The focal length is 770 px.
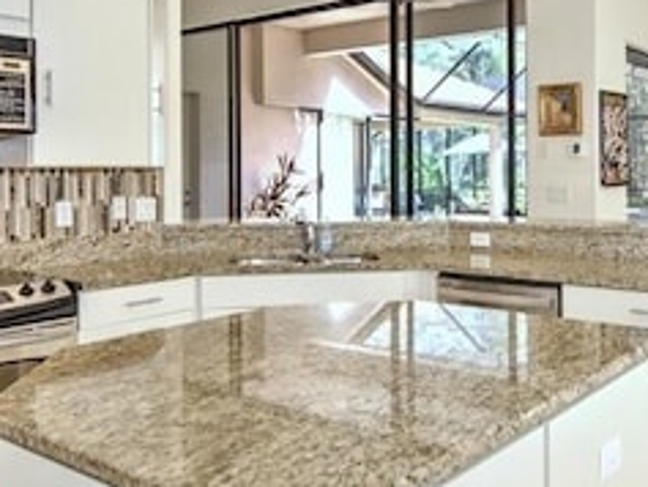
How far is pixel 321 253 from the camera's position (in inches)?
149

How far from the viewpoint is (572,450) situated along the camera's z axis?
4.69ft

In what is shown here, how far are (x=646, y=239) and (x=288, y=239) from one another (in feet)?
5.68

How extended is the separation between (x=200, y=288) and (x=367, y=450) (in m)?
2.24

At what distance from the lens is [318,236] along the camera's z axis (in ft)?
12.6

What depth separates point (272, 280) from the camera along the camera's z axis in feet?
11.0

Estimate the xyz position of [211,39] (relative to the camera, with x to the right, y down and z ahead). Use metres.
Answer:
(-0.98, -1.86, 6.97)

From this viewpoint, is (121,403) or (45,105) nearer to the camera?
(121,403)

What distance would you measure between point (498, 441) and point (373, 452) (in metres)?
0.22

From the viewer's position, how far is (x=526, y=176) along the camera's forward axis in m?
4.91

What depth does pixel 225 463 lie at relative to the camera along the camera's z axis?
1.08 meters

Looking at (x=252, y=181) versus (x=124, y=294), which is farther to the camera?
(x=252, y=181)

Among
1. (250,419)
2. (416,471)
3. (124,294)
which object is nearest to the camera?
(416,471)

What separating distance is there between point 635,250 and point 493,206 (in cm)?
222

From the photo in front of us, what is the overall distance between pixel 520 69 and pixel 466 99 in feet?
2.25

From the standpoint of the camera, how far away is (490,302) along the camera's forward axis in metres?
3.12

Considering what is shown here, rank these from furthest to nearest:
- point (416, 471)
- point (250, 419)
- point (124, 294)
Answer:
point (124, 294)
point (250, 419)
point (416, 471)

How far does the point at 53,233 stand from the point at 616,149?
3396 millimetres

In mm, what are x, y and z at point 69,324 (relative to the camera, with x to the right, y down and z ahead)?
(-863, 265, 2817)

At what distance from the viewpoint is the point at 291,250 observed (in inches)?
155

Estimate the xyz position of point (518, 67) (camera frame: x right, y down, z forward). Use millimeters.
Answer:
(1319, -1193, 4976)

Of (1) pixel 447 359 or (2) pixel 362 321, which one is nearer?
(1) pixel 447 359

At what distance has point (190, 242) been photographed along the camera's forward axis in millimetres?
3776
